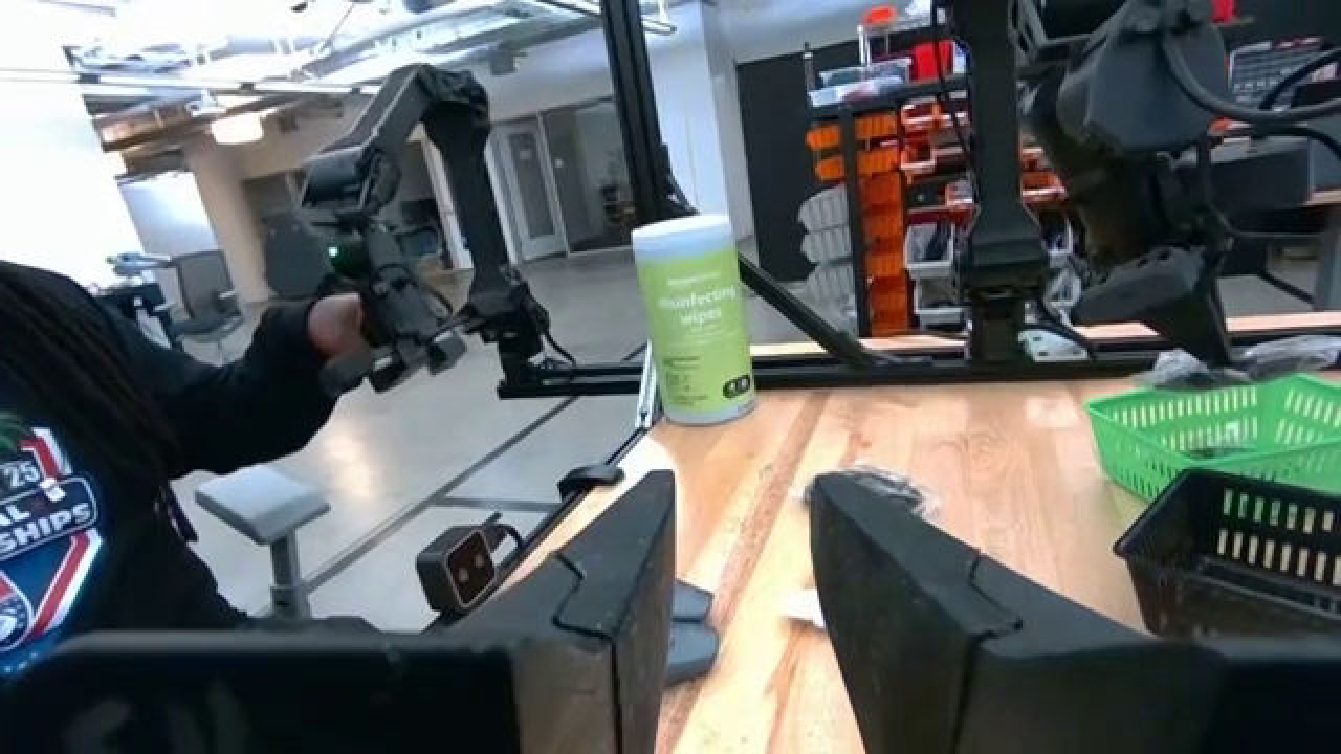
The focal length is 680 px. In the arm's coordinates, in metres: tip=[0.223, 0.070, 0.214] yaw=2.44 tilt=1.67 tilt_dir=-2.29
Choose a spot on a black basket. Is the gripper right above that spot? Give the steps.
Black basket: pixel (1230, 545)
Where the gripper would land: below the image
Offset right in the image ~ 0.279 m
Offset up in the image ~ 0.243 m
Image right, in the arm's axes = (cos(yaw), sin(yaw)) = (cos(2.44), sin(2.44)) = (-0.764, 0.645)
Image up, in the arm's axes = (-sin(yaw), cos(yaw)) = (-0.645, -0.764)
Move = offset right * image right + offset up * image up = 0.279 * (-0.764, 0.645) + 0.243 * (-0.645, -0.764) = (-0.370, -0.006) m
Target = tip + move = (0.223, 0.070) + (-0.370, -0.006) = (-0.147, 0.064) m
Length of the move = sqrt((-0.370)**2 + (-0.006)**2) = 0.370 m
Lined up (within 0.02 m)? 0.370 >= 0.02, so no
